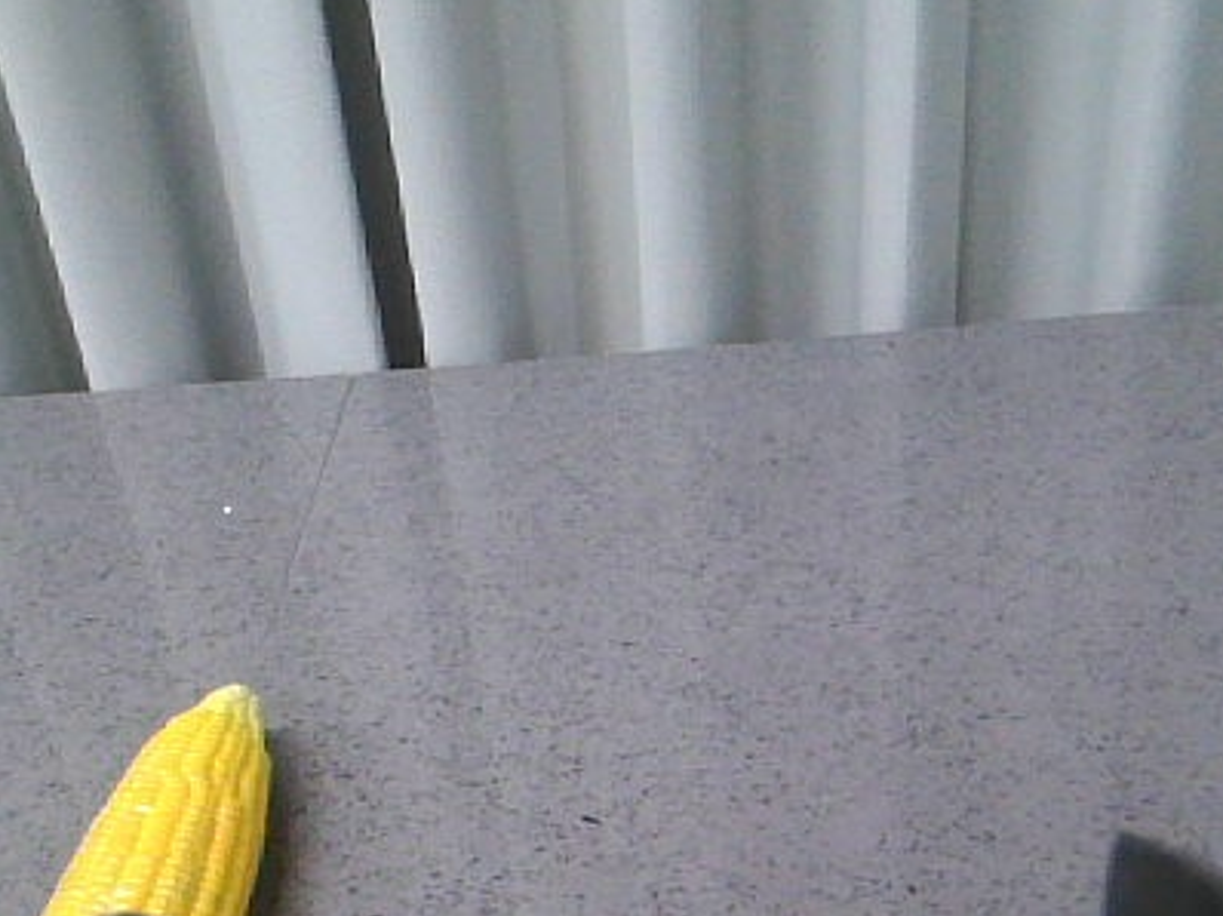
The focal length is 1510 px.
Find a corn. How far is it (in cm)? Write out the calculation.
Location: (173, 846)
Opposite edges: (97, 818), (249, 884)
Size in the image = √((249 − 97)² + (884 − 818)²) = 166 px
Actual size ≈ 4.5 cm
Depth = focal length × actual size ÷ size in the image = 1510 × 4.5 ÷ 166 = 40.9 cm
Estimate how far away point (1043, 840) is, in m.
0.445
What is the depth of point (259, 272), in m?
0.761
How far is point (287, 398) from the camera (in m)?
0.751
